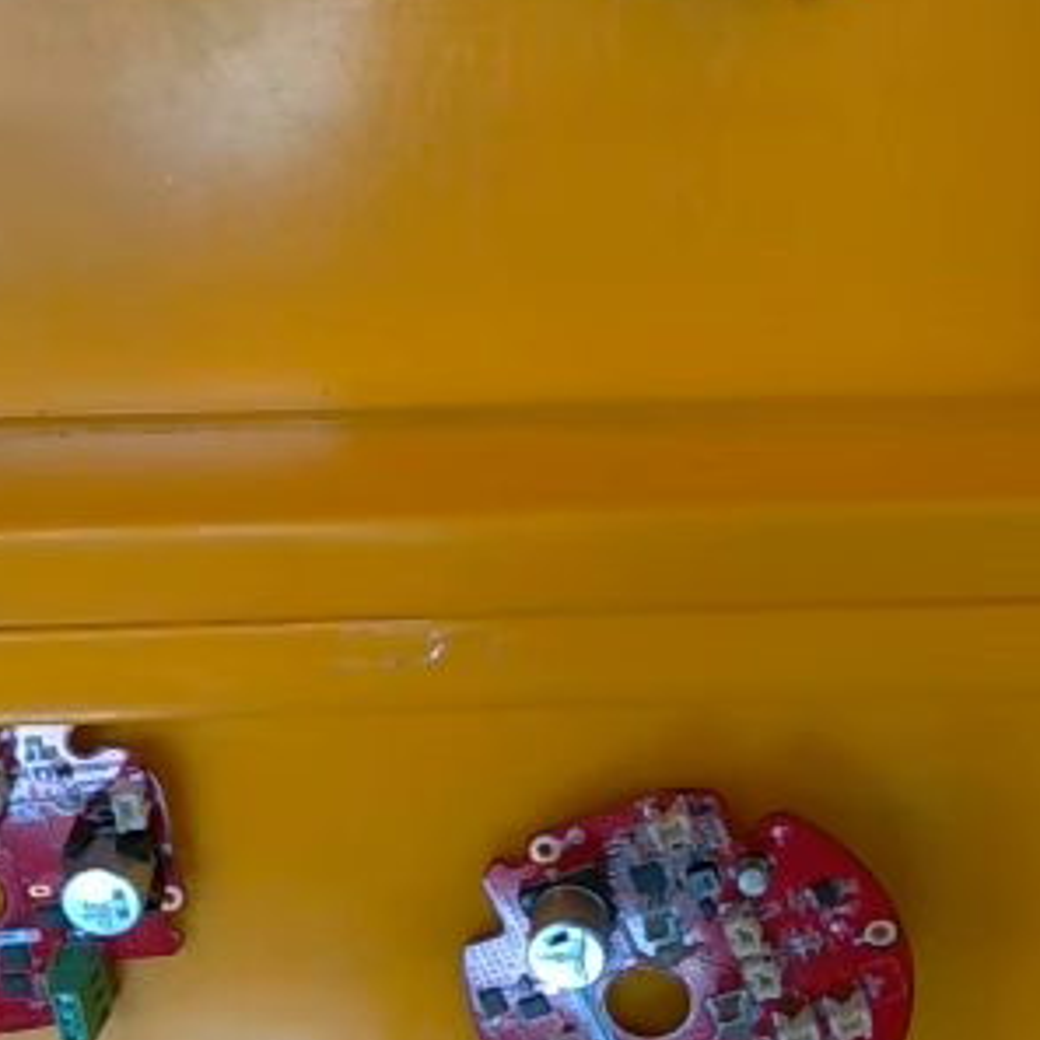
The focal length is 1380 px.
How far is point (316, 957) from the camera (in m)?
0.292
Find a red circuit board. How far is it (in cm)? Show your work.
Location: (821, 971)
Edge pixels: (469, 1003), (907, 953)
Size in pixels = sqrt((907 - 469)**2 + (1003 - 953)**2) = 441 px
Actual size ~ 9.1 cm
Depth = focal length * actual size / size in pixels = 1380 * 9.1 / 441 = 28.5 cm
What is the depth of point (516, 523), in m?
0.197
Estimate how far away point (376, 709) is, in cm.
20.6
